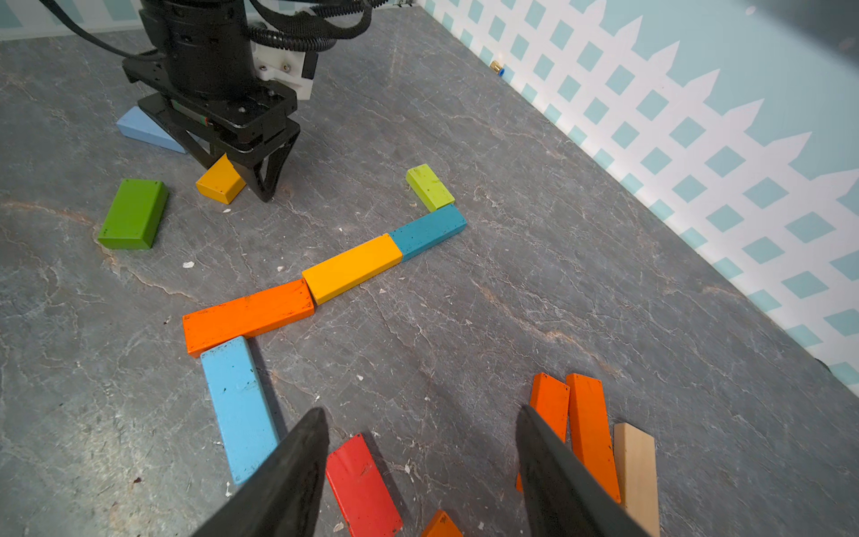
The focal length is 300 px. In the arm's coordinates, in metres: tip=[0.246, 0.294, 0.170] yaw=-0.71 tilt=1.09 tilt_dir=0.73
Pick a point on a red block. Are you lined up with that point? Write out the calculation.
Red block: pixel (361, 484)
Going straight down, the gripper lands at: (371, 461)
Offset right in the picture ≈ -0.006 m
Offset up in the picture ≈ -0.012 m
Picture right, in the arm's axes = (cos(yaw), sin(yaw)) = (cos(-0.71), sin(-0.71)) = (0.758, -0.652)
Picture up, in the arm's axes = (-sin(yaw), cos(yaw)) = (0.652, 0.758)
Move = offset right · picture right + offset up · picture up = -0.006 · (0.758, -0.652) + (-0.012) · (0.652, 0.758) = (-0.012, -0.005) m
Goal = tip + move = (0.246, 0.294) + (-0.012, -0.005) = (0.234, 0.289) m
Length of the move = √((-0.012)² + (-0.005)²) = 0.013 m
Lined up (within 0.02 m)? 0.013 < 0.02, so yes
